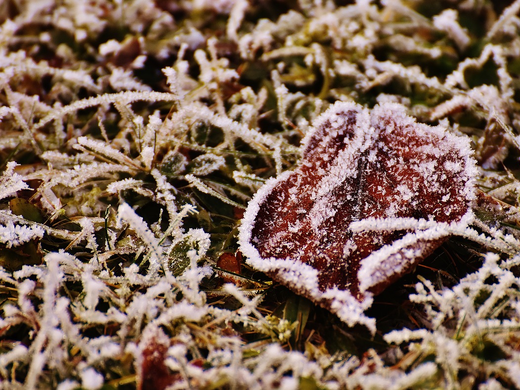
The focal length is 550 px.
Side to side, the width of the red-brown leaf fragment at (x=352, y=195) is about 2 inches.
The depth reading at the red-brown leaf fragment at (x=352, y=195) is 4 inches.
